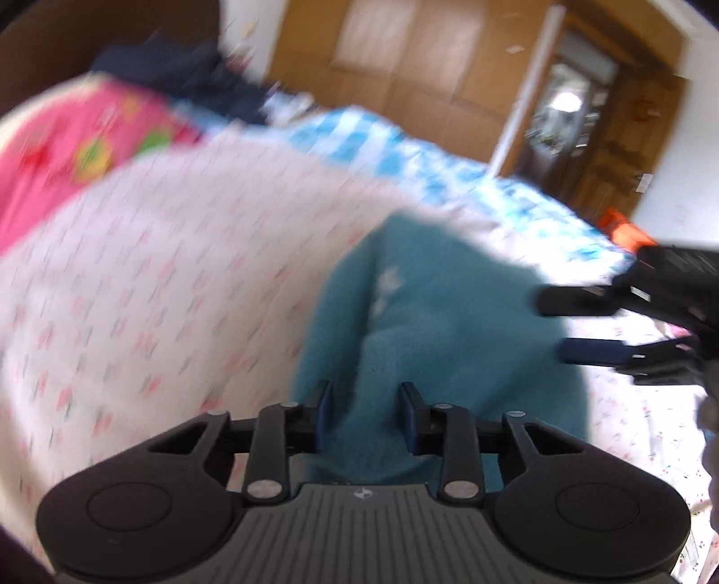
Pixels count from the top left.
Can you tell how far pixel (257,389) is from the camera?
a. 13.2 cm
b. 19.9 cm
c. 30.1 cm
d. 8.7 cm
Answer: b
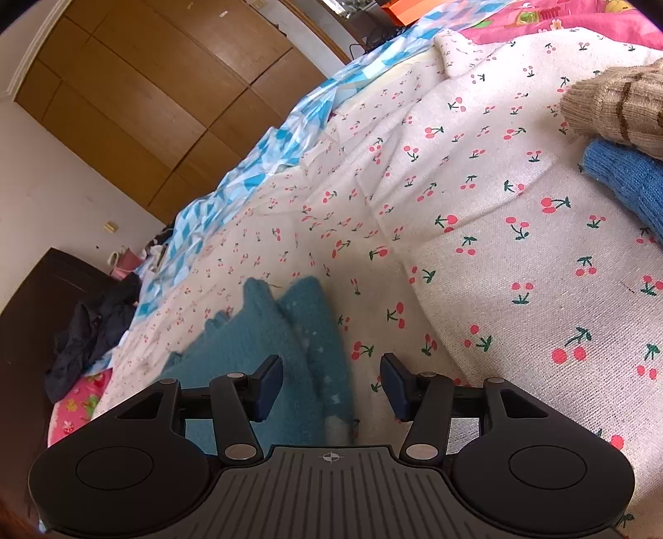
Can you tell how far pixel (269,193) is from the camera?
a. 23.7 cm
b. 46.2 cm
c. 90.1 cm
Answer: b
